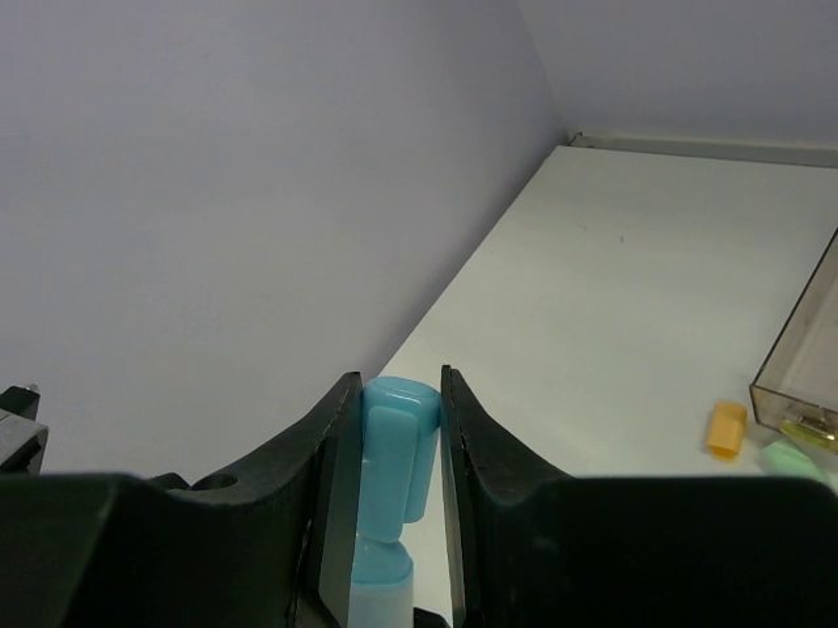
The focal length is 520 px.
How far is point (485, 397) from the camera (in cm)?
55.4
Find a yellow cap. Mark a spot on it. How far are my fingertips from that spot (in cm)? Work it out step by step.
Where the fingertips would meet: pixel (403, 384), depth: about 14.9 cm
Yellow cap: pixel (726, 435), depth: about 39.8 cm
Ahead = object depth - fingertip depth = 39.8 - 14.9 = 24.9 cm
Right of the fingertips: about 24.2 cm
Down from the fingertips: about 7.2 cm
Distance = sqrt(ahead^2 + right^2 + down^2) = sqrt(24.9^2 + 24.2^2 + 7.2^2) = 35.5 cm
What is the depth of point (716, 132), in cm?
60.8
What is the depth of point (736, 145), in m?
0.593
